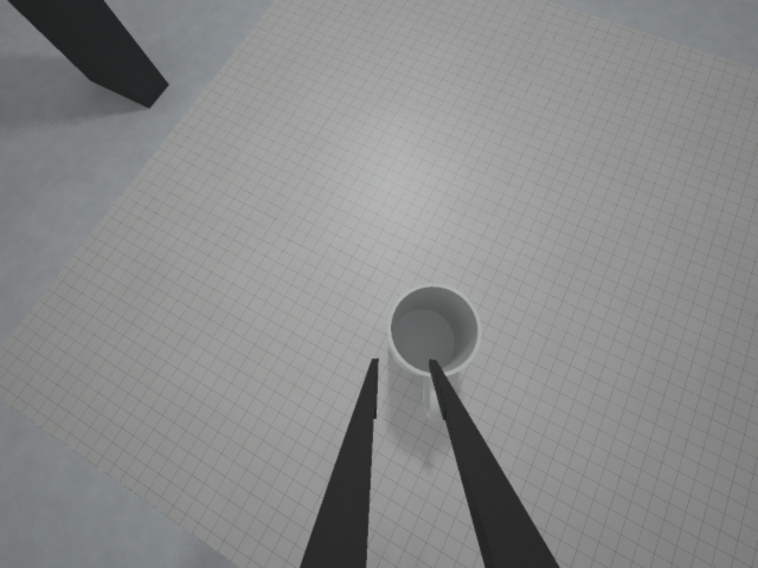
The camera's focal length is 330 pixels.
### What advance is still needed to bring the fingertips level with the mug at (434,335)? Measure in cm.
19.2 cm ahead.

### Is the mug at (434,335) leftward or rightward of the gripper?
Looks like right.

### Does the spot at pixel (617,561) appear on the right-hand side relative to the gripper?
yep

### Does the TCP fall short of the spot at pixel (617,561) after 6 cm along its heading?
yep

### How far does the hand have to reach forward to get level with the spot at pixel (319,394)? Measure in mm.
Around 169 mm forward.

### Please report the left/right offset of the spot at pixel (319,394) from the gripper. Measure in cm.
From here, 7.7 cm to the left.

